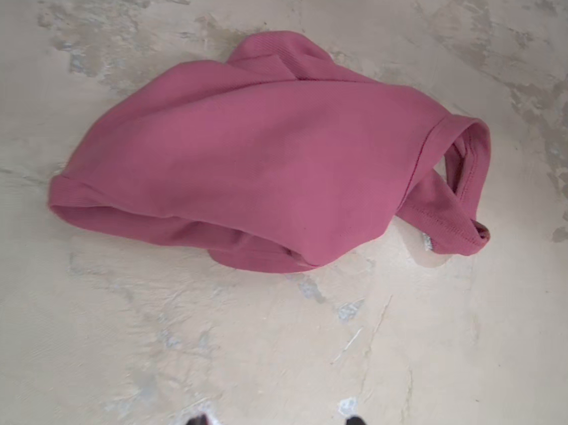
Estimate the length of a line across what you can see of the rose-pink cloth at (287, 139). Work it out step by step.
Actual size ≈ 18.3 cm
Opposite edges: (254, 270), (313, 43)
Size in the image = √((313 − 254)² + (270 − 43)²) = 235 px
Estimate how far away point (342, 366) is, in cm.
27.3
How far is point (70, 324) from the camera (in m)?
0.24
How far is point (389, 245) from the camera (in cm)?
30.6
